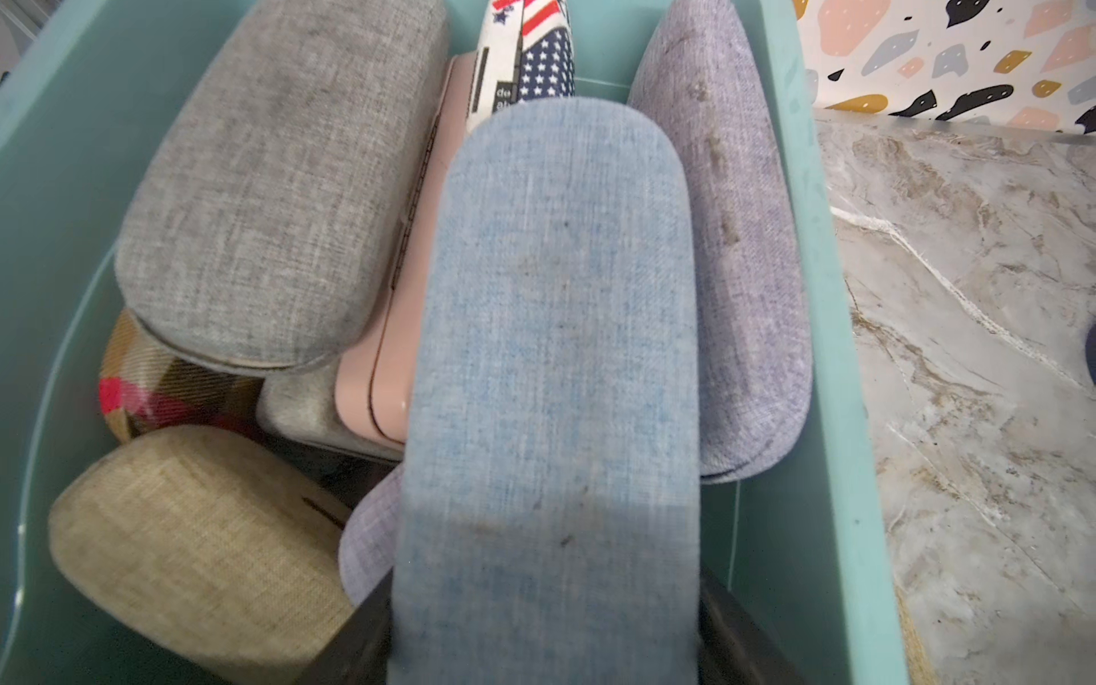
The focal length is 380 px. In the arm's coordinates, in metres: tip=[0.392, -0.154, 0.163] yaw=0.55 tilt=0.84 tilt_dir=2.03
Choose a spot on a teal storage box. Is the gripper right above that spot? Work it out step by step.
Teal storage box: at (100, 84)
Spot straight below the gripper: (541, 573)
Gap right in the image ≈ -0.135 m
Gap up in the image ≈ 0.126 m
Image right, in the arm's axes = (cos(yaw), sin(yaw)) = (cos(0.55), sin(0.55)) = (0.853, 0.523)
Image up, in the arm's axes = (-sin(yaw), cos(yaw)) = (-0.523, 0.853)
Move = gap right · image right + gap up · image up = -0.135 · (0.853, 0.523) + 0.126 · (-0.523, 0.853) = (-0.181, 0.037) m
Goal = tip + move = (0.392, -0.154) + (-0.181, 0.037) = (0.211, -0.117) m
Distance to move = √((-0.181)² + 0.037²) = 0.185 m
Lined up (within 0.02 m)? 0.185 ≥ 0.02, so no
